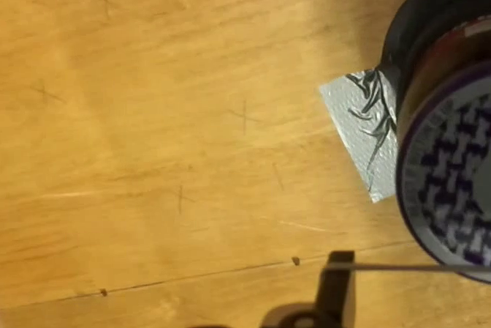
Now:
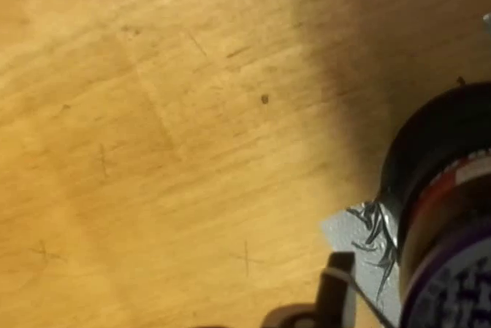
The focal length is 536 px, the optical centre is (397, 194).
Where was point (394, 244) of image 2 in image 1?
[389, 114]
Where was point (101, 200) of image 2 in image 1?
[103, 42]
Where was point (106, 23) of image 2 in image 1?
out of view
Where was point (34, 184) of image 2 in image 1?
[34, 19]
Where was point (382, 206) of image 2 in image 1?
[381, 75]
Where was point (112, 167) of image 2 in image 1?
[114, 9]
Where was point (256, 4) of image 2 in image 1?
out of view
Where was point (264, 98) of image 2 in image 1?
out of view
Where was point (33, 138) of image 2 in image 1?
out of view
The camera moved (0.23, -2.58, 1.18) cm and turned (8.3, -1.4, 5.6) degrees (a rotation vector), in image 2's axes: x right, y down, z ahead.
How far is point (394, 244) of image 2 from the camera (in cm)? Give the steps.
Match in image 1: (389, 114)
Lens distortion: small
Corrected for the turn = (389, 114) rotated by (-8.3, 1.4, -5.6) degrees = (398, 193)
Shift in y = 193 − 244 = -51 px
Pixels from centre = 193 − 194 = -1 px
Depth = (focal length × move down − pixels from centre × move ahead) ÷ shift = (536 × (-2.58) − (-1) × 1.18) ÷ (-51) = (-1382.88 − (-1.18)) ÷ (-51) = -1381.7 ÷ (-51) = 27.1 cm
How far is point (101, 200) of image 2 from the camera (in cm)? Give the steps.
Match in image 1: (103, 42)
Lens distortion: small
Corrected for the turn = (103, 42) rotated by (-8.3, 1.4, -5.6) degrees = (118, 152)
Shift in y = 152 − 200 = -48 px
Pixels from centre = 152 − 194 = -42 px
Depth = (focal length × move down − pixels from centre × move ahead) ÷ shift = (536 × (-2.58) − (-42) × 1.18) ÷ (-48) = (-1382.88 − (-49.56)) ÷ (-48) = -1333.32 ÷ (-48) = 27.8 cm
